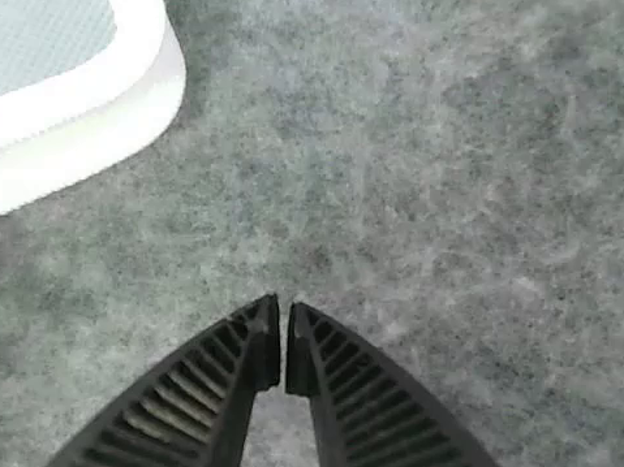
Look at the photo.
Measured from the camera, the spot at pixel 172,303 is 15 cm away.
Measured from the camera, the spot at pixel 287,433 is 14 cm away.
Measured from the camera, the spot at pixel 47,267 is 16 cm away.
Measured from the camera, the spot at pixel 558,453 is 13 cm away.
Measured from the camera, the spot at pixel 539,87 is 14 cm away.
